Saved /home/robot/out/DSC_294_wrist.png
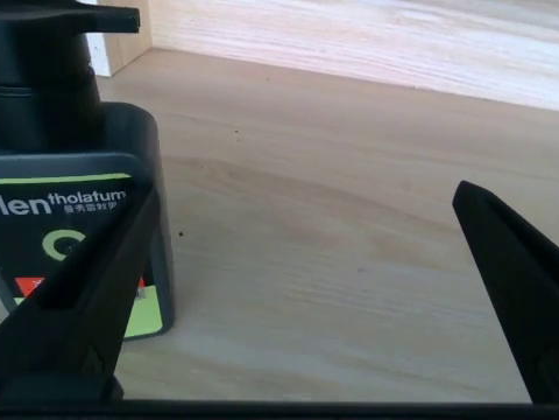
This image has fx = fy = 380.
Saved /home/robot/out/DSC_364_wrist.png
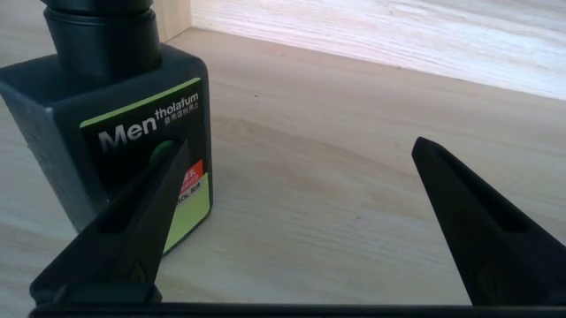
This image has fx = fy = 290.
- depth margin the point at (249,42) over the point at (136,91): 0.300 meters
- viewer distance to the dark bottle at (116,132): 0.095 meters
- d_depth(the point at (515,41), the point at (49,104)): 0.262 meters
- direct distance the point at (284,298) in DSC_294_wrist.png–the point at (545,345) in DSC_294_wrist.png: 0.134 meters
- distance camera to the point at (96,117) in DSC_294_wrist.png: 0.113 meters
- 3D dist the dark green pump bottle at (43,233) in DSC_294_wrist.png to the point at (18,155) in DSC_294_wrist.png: 0.029 meters
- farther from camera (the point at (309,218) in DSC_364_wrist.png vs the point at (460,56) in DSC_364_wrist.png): the point at (460,56) in DSC_364_wrist.png
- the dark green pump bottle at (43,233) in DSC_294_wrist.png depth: 0.121 meters
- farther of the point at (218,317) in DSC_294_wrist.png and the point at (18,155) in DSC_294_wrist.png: the point at (218,317) in DSC_294_wrist.png
